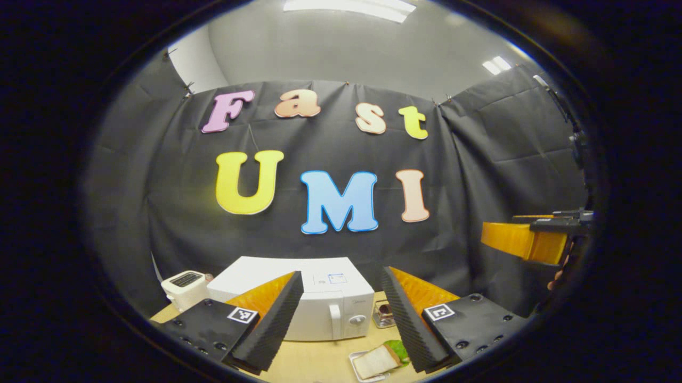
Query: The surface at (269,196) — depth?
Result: 70.0 centimeters
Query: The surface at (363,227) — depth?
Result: 78.1 centimeters
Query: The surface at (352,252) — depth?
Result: 75.6 centimeters
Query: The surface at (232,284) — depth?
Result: 31.3 centimeters
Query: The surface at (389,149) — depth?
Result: 87.8 centimeters
